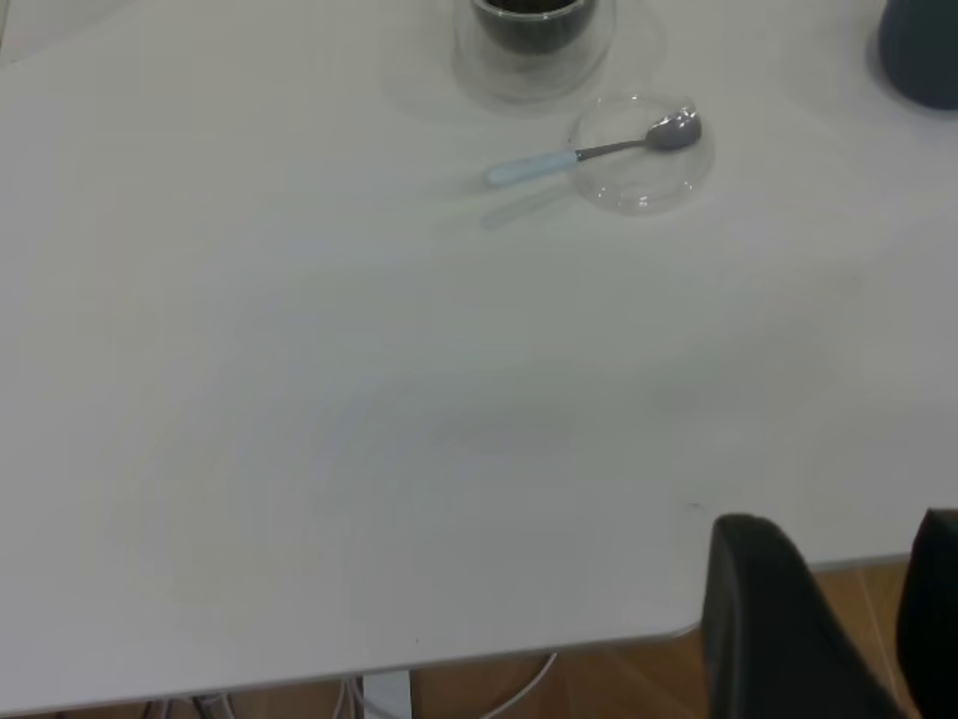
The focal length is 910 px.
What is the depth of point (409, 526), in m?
0.47
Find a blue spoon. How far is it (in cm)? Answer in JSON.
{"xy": [527, 168], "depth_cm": 56.2}
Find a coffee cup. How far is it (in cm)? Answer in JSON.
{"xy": [535, 38], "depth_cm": 54.0}
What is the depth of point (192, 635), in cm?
45.7
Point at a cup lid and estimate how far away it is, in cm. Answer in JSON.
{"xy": [644, 162], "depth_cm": 55.7}
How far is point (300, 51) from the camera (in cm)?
61.9
